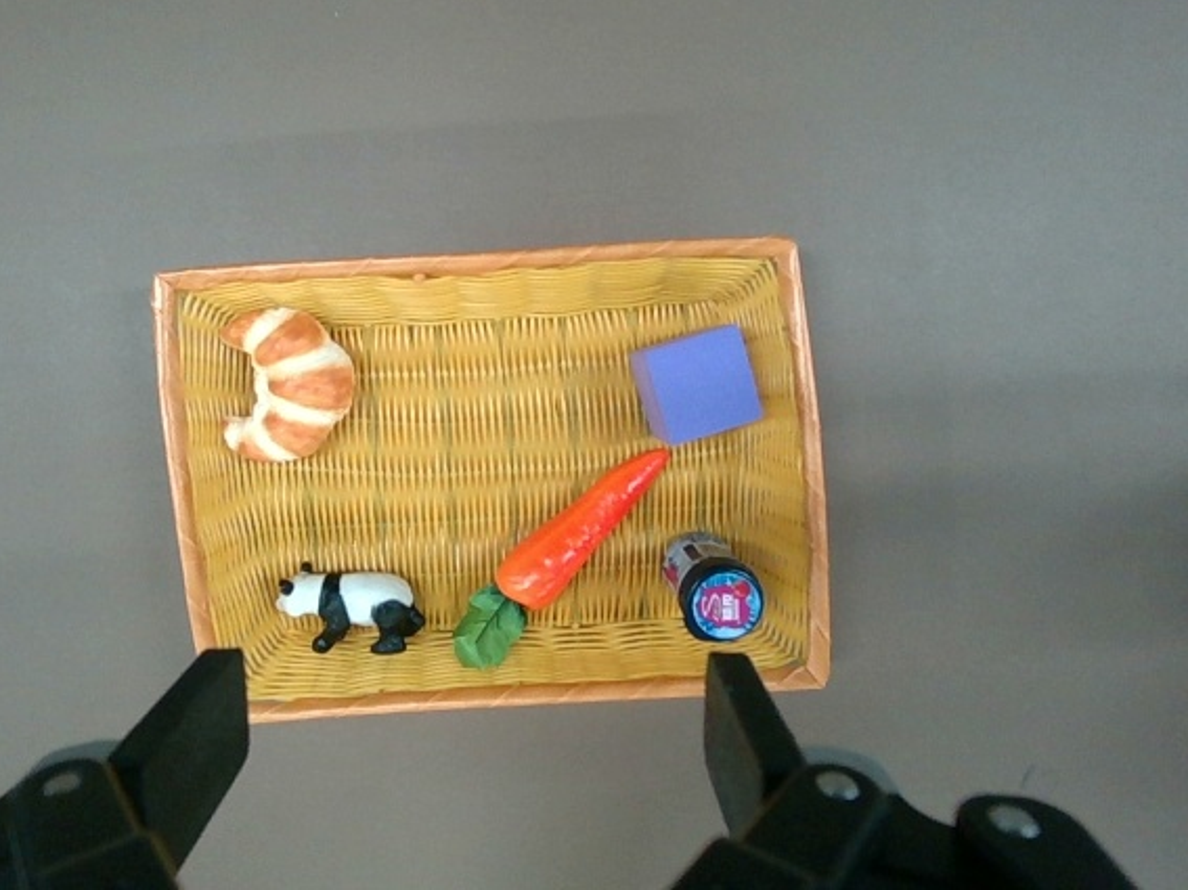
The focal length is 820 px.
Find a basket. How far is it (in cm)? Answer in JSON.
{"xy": [499, 403], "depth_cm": 55.6}
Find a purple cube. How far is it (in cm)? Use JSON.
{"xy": [694, 377], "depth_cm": 49.3}
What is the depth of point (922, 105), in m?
0.554
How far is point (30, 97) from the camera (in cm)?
54.3
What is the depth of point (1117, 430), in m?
0.569
